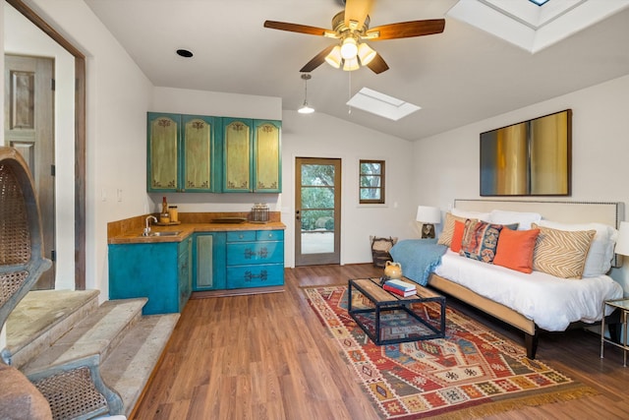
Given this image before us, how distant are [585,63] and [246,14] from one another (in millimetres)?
2907

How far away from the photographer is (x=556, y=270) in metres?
2.51

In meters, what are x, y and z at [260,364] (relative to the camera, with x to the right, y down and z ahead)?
(-0.41, 1.19, 2.20)

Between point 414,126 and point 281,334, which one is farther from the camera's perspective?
point 414,126

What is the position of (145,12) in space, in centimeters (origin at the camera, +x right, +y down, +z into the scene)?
(-137, -161, 232)

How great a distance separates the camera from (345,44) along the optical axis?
7.02 feet

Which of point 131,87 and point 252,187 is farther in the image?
point 252,187

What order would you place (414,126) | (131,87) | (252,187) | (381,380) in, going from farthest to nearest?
(414,126), (252,187), (131,87), (381,380)

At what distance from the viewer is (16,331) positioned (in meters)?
1.59

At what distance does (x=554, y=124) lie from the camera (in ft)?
10.0

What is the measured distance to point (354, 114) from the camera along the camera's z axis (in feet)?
16.4

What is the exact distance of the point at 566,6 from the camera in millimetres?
2178

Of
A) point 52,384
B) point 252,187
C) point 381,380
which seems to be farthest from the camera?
point 252,187

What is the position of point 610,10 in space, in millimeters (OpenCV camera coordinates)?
(2011, -1354, 1937)

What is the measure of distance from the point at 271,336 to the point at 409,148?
4.48m

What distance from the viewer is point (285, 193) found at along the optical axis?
5.00m

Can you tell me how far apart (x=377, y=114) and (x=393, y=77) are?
136 centimetres

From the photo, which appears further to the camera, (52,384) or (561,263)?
(561,263)

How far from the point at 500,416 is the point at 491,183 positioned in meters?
3.01

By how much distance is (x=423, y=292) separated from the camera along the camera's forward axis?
2.69 metres

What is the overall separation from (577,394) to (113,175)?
408cm

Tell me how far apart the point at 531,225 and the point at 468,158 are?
1547 mm

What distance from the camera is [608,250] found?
2.50 metres
